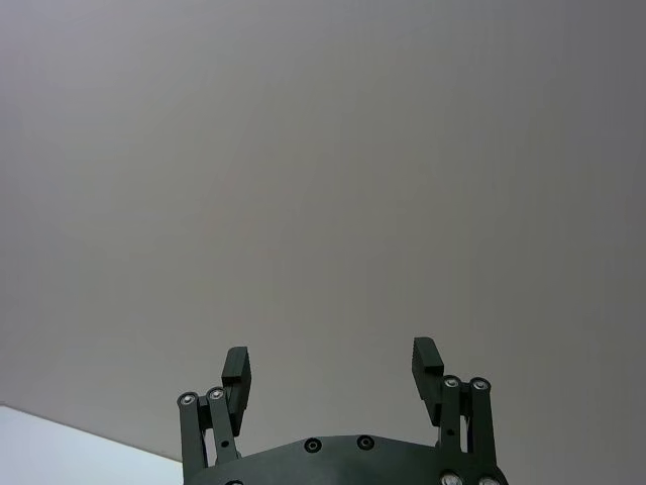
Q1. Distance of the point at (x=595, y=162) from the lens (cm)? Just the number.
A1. 23.1

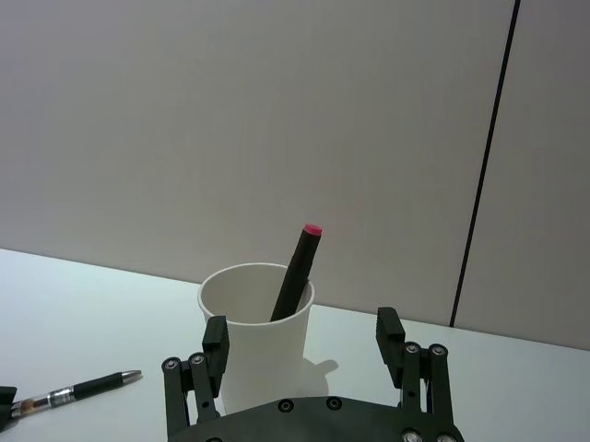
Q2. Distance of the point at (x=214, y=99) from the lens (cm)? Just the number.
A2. 40.4

